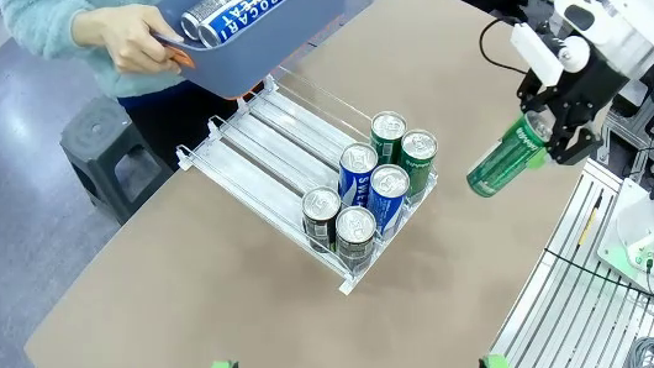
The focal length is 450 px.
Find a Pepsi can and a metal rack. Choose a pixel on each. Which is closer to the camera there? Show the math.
Pepsi can: at (390, 178), depth ~ 58.6 cm
Metal rack: at (278, 150), depth ~ 76.0 cm
Depths: 58.6 < 76.0
Closer: Pepsi can
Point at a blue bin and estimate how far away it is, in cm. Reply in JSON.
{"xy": [209, 67], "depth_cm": 54.2}
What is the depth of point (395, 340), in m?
0.635
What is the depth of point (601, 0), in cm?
261.1
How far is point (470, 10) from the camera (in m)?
0.980
